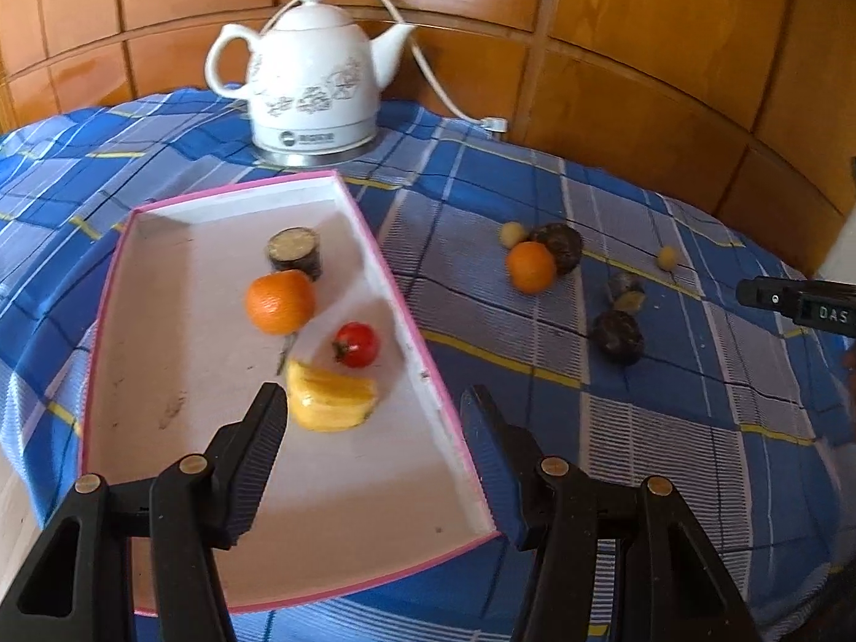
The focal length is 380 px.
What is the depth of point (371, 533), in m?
0.150
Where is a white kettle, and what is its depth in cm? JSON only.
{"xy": [315, 77], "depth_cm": 31.9}
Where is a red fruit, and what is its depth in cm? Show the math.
Pixel: (356, 341)
Edge pixels: (336, 334), (377, 355)
Span in the image = sqrt((377 - 336)^2 + (355 - 334)^2) = 46 px
Real span: about 2.5 cm
Depth = focal length * real span / span in the image = 380 * 2.5 / 46 = 20.7 cm
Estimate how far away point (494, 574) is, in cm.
13.6
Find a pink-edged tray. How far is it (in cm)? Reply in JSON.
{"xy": [369, 504], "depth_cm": 16.0}
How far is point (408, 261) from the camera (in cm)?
27.9
